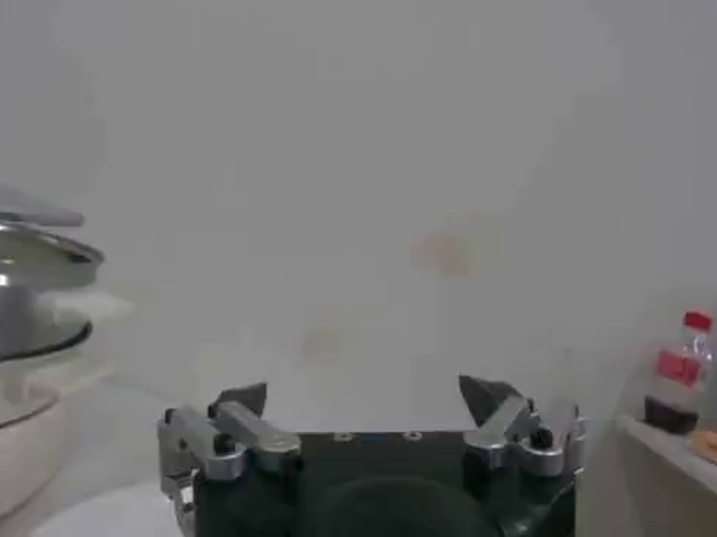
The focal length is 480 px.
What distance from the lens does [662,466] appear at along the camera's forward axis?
2.326 feet

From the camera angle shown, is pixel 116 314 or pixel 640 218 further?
pixel 640 218

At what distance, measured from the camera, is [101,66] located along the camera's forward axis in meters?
0.69

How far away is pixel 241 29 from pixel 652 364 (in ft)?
2.51

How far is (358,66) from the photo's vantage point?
0.68 metres

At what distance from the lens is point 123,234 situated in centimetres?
70.6

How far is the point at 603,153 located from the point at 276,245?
483 mm

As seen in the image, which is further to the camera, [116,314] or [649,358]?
[649,358]

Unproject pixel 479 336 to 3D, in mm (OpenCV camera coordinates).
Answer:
(177, 100, 702)

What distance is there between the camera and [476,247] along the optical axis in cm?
69.3

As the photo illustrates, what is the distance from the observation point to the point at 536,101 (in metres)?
0.67

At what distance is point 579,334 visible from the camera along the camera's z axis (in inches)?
27.51

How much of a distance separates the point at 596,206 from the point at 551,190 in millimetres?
68

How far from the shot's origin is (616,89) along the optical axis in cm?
66.9

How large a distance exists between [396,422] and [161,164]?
521 mm

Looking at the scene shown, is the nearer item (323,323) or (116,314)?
(116,314)

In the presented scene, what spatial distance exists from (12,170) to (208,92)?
1.068ft

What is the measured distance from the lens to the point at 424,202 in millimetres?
690

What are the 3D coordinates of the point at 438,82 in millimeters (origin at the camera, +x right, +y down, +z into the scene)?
(112, -261, 674)

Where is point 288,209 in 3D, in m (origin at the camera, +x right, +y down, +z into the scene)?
(-0.103, -0.086, 0.696)

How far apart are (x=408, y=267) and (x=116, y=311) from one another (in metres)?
0.41
